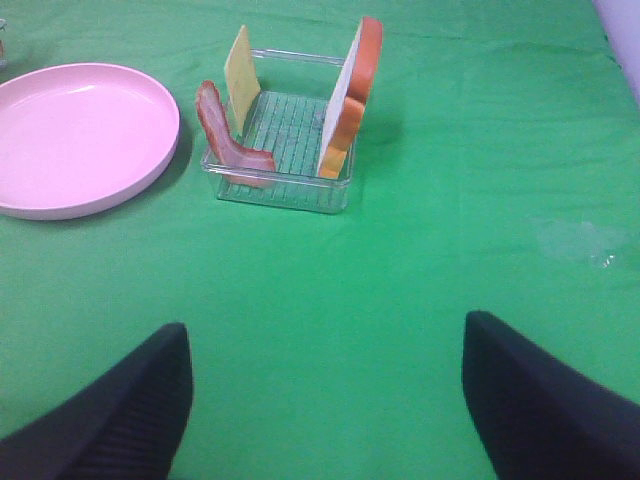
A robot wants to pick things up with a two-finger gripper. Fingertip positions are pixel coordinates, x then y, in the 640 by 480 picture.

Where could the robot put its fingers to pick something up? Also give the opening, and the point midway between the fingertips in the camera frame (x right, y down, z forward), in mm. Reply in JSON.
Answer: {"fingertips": [[268, 208], [284, 149]], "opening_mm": 80, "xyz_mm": [-41, -43, 477]}

